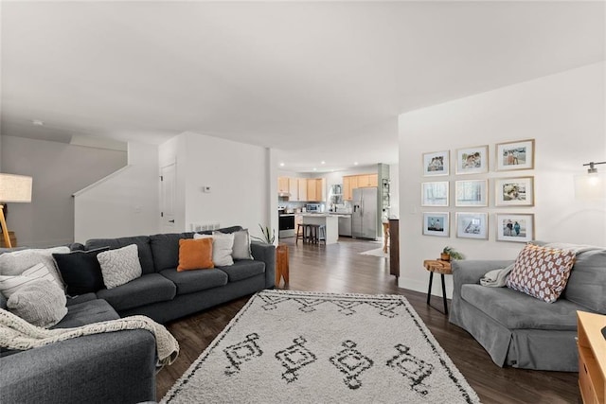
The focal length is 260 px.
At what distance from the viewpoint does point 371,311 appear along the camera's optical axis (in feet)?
9.59

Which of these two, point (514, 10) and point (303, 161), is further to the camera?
point (303, 161)

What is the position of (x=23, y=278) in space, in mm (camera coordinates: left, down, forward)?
(1941, 532, 1795)

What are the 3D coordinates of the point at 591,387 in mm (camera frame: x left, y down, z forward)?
(-1478, 951, 1326)

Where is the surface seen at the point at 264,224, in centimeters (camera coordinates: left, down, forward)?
(90, 54, 611)

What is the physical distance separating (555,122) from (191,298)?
4310 mm

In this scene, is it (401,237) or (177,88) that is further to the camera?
(401,237)

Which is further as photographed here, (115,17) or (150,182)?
(150,182)

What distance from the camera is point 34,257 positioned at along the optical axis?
2.17m

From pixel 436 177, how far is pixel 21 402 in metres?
4.00

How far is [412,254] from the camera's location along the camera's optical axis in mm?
3791

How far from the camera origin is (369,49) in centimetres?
220

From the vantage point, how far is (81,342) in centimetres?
116

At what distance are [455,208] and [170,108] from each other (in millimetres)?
4038

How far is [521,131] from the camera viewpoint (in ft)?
9.45

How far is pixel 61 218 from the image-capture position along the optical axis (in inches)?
219

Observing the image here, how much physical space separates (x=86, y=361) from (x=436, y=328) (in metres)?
2.76

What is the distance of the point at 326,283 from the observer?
4.05 m

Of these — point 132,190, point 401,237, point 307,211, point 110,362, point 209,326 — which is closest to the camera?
point 110,362

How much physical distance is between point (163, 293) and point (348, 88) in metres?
2.97

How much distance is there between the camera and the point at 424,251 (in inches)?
144

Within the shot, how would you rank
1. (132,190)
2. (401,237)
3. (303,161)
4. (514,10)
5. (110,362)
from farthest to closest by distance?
1. (303,161)
2. (132,190)
3. (401,237)
4. (514,10)
5. (110,362)

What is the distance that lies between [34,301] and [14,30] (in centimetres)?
200
